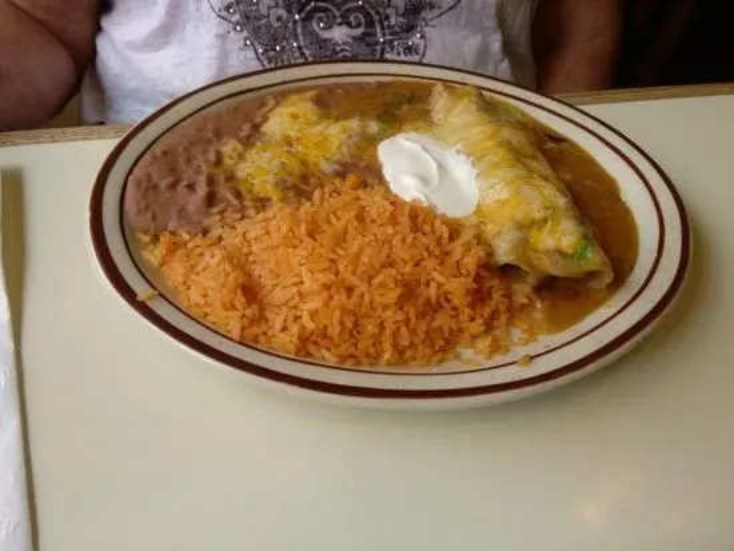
<question>Distance of the dollop of sour cream from the lens?</question>
<answer>812 millimeters</answer>
<question>Longest side of the white ceramic plate — how long?</question>
<answer>294 millimeters</answer>
<question>So how long's the plate rim?</question>
<answer>290 millimeters</answer>
<question>From this vantage point, how far off is the plate rim?</question>
<answer>692 millimeters</answer>
